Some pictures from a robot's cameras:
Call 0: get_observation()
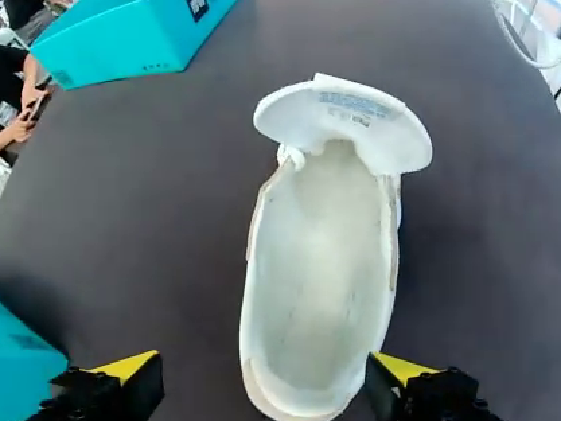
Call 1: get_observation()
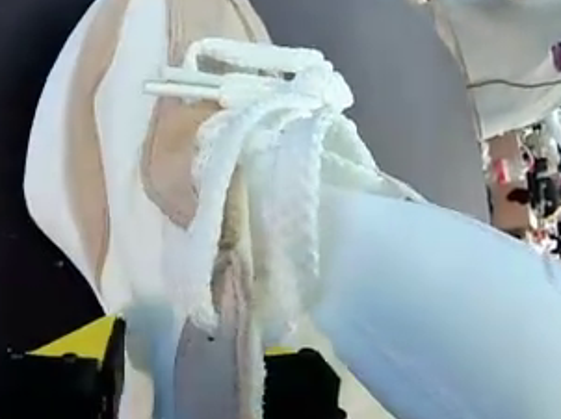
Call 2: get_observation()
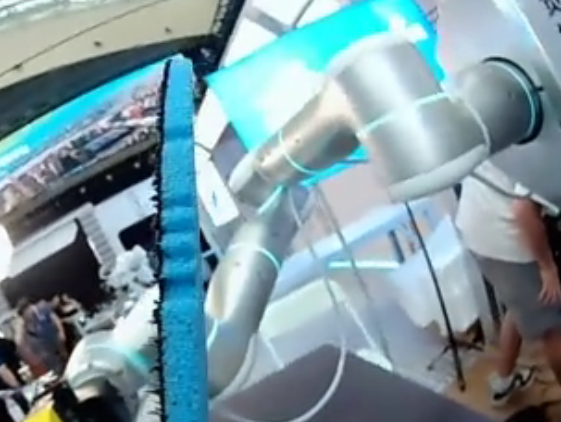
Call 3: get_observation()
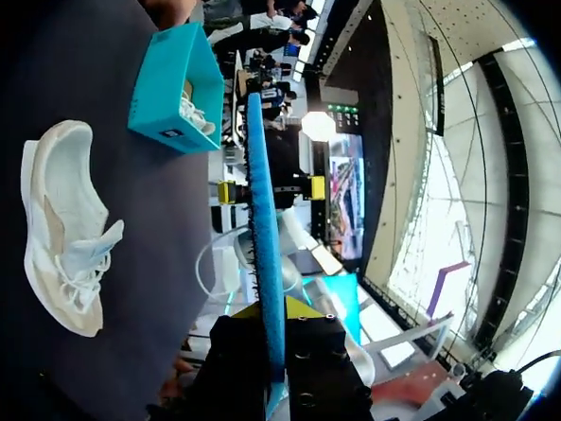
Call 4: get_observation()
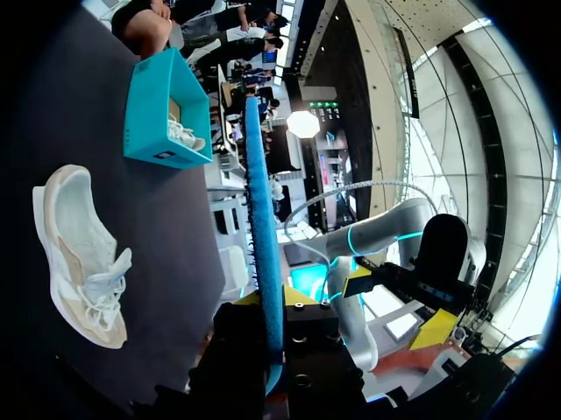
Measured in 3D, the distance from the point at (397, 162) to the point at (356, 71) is 3327mm.
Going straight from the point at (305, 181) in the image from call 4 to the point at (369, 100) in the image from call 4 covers 3709mm.
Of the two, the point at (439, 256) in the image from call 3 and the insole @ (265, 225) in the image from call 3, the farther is the point at (439, 256) in the image from call 3.
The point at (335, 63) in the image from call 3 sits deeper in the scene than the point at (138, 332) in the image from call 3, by 5475mm.
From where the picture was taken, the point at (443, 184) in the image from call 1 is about 508mm away.
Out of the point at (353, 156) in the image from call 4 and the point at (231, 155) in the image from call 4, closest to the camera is the point at (231, 155) in the image from call 4.
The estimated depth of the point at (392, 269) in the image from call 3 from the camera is 5103mm.
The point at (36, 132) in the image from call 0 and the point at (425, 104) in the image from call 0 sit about 656mm from each other.
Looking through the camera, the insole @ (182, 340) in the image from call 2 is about 60mm away.
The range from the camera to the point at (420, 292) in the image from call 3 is 3741mm.
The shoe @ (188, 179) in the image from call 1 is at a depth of 90mm.
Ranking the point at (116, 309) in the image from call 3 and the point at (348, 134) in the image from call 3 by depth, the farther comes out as the point at (348, 134) in the image from call 3.
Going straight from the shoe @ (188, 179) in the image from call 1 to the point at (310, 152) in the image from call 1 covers 29mm.
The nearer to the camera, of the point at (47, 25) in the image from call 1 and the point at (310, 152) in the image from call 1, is the point at (310, 152) in the image from call 1.
